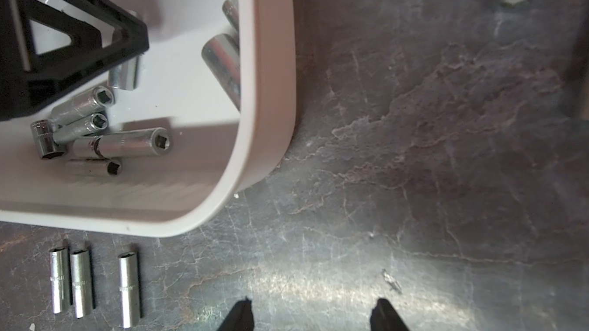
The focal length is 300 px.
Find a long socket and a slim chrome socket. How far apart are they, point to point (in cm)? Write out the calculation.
Long socket: pixel (81, 262), depth ~ 22.5 cm
Slim chrome socket: pixel (127, 260), depth ~ 20.5 cm
Difference in the image plane ~ 4.9 cm
Depth difference = 22.5 - 20.5 = 2.0 cm
Straight-line distance = sqrt(difference in the image plane**2 + depth difference**2) = sqrt(4.9**2 + 2.0**2) = 5.3 cm
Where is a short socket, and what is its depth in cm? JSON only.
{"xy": [90, 102], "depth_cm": 20.0}
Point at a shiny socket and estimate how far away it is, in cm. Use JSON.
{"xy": [221, 51], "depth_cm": 15.7}
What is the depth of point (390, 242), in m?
0.15
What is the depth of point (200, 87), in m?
0.18
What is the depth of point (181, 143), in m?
0.19
